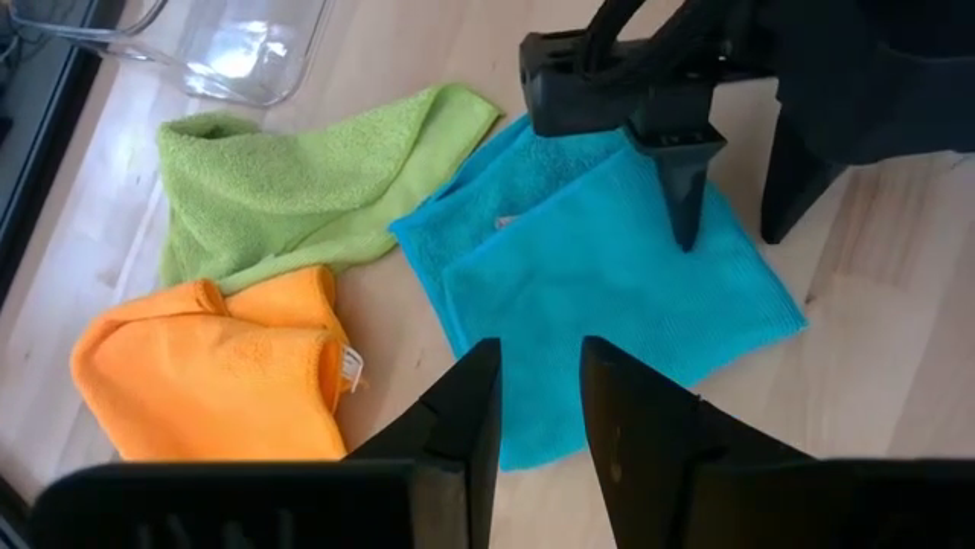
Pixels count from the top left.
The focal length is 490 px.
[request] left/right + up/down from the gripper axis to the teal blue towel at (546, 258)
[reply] 1.8 centimetres to the right, then 2.3 centimetres down
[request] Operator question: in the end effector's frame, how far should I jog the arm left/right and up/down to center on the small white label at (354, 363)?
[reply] 9.1 centimetres to the left, then 8.8 centimetres down
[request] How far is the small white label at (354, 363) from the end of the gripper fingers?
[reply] ~20.1 centimetres
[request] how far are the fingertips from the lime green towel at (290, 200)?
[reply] ~25.9 centimetres
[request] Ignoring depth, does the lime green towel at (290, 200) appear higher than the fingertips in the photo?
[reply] yes
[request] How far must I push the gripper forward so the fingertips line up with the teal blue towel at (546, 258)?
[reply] ~15.1 centimetres
